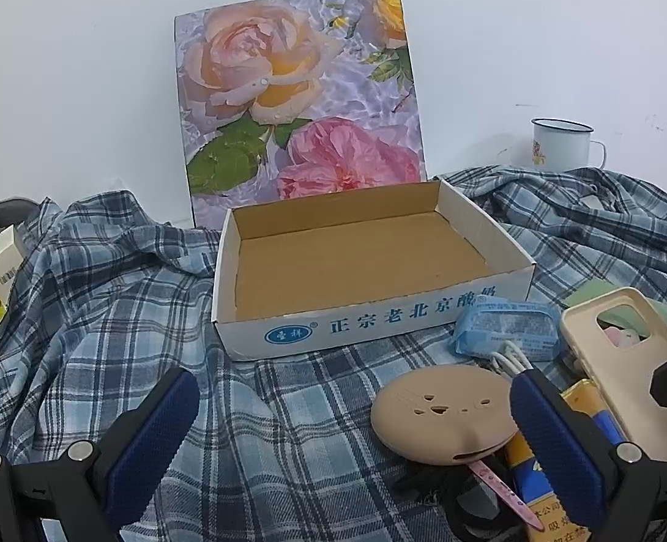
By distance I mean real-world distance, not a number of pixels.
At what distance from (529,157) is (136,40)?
0.687 metres

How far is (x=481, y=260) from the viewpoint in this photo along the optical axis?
337mm

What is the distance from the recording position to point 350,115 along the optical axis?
0.435m

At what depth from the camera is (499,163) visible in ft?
2.003

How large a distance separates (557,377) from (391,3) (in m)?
0.473

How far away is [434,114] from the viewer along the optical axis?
1.793ft

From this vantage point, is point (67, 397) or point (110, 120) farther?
point (110, 120)

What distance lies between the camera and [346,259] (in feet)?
1.174

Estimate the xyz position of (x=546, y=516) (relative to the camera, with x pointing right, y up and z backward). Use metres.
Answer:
(0.090, -0.108, -0.117)

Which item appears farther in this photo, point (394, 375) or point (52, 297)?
point (52, 297)

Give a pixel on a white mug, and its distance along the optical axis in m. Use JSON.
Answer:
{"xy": [561, 142], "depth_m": 0.470}

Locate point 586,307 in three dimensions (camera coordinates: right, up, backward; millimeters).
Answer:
(175, -27, -218)

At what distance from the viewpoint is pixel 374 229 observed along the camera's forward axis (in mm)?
401

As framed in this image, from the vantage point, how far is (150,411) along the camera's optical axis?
0.081m

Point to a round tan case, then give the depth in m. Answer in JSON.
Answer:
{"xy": [441, 416], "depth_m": 0.171}

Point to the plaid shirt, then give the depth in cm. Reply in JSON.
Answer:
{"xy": [67, 314], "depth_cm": 30.5}

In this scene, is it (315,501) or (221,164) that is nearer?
(315,501)

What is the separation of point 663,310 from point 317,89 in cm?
44.2

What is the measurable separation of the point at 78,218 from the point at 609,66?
0.972 m

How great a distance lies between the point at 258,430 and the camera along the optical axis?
19.8cm
